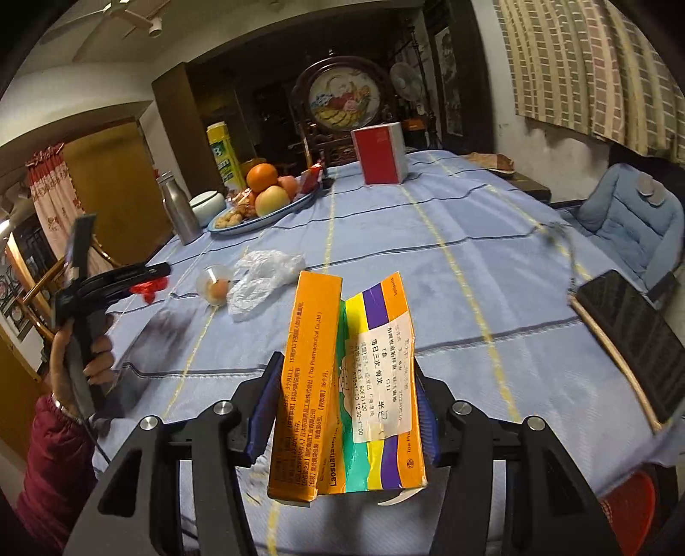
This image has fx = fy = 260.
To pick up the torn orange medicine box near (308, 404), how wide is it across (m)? 0.022 metres
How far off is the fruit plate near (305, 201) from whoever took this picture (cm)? 57.7 centimetres
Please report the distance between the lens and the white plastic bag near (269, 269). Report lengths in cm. 32.0 centimetres
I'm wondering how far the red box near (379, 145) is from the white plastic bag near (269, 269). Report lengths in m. 0.402 metres
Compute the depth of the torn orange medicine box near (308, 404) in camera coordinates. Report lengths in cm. 9.4 centimetres
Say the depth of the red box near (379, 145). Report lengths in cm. 52.4 centimetres
